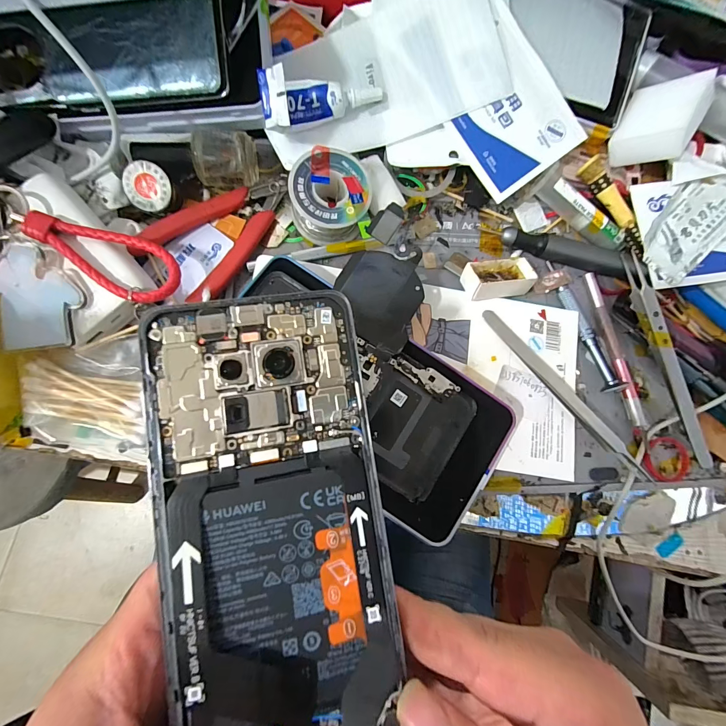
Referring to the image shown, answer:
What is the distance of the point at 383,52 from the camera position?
23.9cm

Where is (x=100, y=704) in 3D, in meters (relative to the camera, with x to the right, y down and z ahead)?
(-0.076, 0.099, 0.096)

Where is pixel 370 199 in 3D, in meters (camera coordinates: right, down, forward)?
(0.005, -0.111, 0.224)

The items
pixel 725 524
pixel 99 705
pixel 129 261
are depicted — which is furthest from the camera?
pixel 725 524

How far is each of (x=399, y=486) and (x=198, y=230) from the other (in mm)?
222

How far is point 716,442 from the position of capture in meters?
0.24

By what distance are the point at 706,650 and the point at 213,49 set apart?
0.55m

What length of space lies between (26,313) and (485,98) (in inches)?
13.16

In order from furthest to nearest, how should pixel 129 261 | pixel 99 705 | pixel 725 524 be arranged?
pixel 725 524
pixel 129 261
pixel 99 705

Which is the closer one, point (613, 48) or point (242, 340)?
point (242, 340)

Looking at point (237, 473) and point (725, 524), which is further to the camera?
point (725, 524)

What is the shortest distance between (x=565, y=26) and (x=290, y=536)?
0.38 m

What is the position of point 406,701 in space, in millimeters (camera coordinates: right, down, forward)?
(14, 111, 109)

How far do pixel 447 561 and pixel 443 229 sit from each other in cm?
40.6

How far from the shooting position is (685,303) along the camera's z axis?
26.3 centimetres

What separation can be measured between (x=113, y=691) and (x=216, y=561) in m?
0.04

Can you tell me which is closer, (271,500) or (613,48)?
(271,500)

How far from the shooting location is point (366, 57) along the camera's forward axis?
0.788 feet

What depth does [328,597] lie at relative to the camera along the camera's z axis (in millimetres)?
113

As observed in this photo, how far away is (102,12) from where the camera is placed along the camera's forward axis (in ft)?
0.68

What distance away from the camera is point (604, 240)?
255 millimetres

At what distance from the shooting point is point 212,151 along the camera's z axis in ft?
0.75

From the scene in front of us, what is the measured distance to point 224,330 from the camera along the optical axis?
0.395 feet
